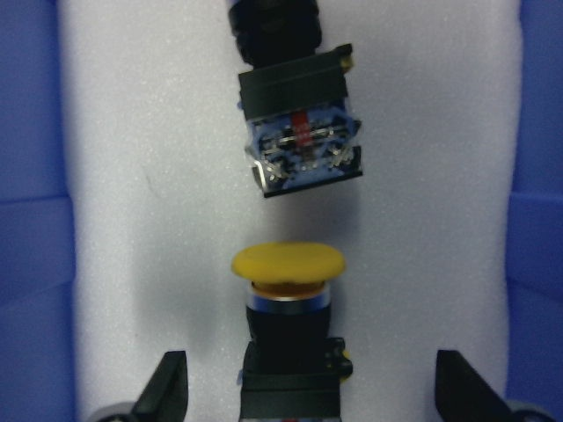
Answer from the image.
From the viewpoint of this photo, pixel (262, 64) is 12.7 centimeters away.
Out of pixel (6, 277) and pixel (199, 271), closest to the camera is pixel (6, 277).
Seen from the camera, pixel (207, 29) lies at a depth of 15.2 centimeters.
Relative to the camera, pixel (66, 373) sits at a depth of 15.7 centimeters.
Measured from the camera, pixel (352, 21) is 15.1 centimeters away.
From the look of it, pixel (419, 138) is 15.4 centimeters from the camera.
